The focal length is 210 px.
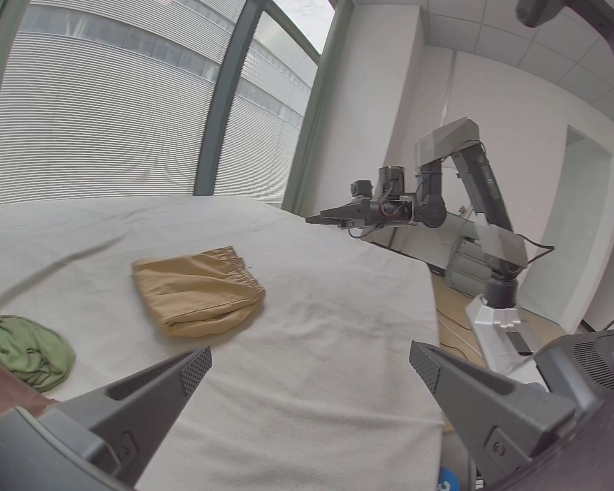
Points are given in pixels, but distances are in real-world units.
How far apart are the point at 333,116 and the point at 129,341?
92.66 inches

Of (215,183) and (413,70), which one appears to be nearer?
(215,183)

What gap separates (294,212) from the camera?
2.264m

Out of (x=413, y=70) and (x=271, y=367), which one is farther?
(x=413, y=70)

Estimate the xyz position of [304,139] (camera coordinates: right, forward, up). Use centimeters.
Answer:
(-2.2, 199.0, 106.4)

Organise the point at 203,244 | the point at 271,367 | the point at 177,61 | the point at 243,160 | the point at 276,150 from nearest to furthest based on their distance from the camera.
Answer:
the point at 271,367 < the point at 203,244 < the point at 177,61 < the point at 243,160 < the point at 276,150

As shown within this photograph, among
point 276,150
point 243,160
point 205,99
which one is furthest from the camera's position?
point 276,150

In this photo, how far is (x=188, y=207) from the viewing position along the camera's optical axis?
99.3 centimetres

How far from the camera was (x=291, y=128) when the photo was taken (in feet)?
6.480

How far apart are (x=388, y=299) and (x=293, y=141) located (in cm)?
196.7

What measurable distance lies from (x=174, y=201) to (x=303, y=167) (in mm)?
1405

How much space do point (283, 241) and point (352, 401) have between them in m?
0.671

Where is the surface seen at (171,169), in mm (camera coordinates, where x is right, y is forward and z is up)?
(-880, 1195, 494)

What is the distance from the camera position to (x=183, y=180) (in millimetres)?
1305

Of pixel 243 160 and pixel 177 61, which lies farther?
pixel 243 160

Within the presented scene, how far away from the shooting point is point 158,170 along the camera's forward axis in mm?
1114

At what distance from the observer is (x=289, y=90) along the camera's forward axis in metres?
1.743

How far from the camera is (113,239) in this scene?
1.576 ft

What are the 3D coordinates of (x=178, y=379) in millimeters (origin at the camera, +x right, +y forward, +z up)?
(-50, 67, -53)

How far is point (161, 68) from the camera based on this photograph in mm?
833

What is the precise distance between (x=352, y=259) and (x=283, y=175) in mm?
1552

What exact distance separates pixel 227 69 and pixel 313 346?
1711mm

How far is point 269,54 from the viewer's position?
54.08 inches
